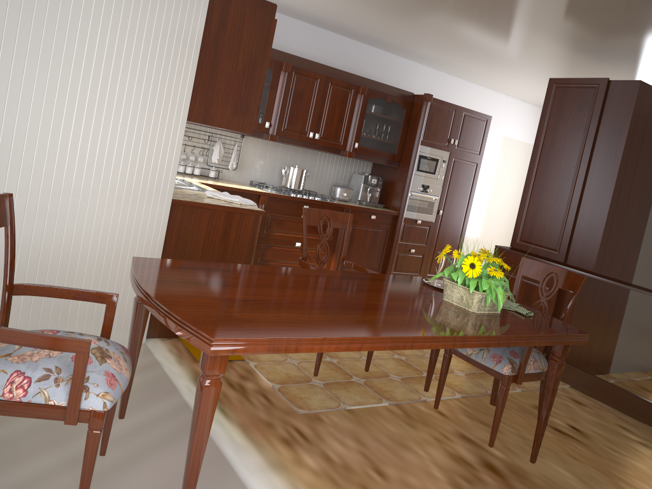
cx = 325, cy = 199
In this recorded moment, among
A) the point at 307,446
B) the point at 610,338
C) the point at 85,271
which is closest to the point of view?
the point at 307,446

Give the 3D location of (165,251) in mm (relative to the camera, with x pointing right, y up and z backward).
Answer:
(-908, -293, -3190)

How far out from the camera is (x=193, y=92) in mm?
3139

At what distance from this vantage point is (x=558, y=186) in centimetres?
434

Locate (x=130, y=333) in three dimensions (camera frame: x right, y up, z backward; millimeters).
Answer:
(-663, -455, -1905)

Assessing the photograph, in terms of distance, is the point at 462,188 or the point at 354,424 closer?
the point at 354,424

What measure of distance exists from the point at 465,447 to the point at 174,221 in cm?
193

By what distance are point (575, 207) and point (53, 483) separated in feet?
12.2

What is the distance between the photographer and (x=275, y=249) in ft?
16.5

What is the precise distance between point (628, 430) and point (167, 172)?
3071 mm

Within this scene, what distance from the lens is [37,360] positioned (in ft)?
4.54

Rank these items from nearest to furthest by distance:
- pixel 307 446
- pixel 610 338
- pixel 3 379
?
pixel 3 379 < pixel 307 446 < pixel 610 338

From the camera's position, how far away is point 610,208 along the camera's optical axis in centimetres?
402

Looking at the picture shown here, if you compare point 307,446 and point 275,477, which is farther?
point 307,446

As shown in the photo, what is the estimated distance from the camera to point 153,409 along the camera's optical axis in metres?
2.45

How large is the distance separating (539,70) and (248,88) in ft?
11.0

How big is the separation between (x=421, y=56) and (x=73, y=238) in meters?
4.34

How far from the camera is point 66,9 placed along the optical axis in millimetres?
2260

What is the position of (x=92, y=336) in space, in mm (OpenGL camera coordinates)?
(-650, -381, -1563)

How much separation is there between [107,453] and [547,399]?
5.51ft

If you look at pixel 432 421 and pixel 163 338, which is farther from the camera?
pixel 163 338

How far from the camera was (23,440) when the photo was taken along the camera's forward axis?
204cm

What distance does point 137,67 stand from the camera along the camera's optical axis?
105 inches
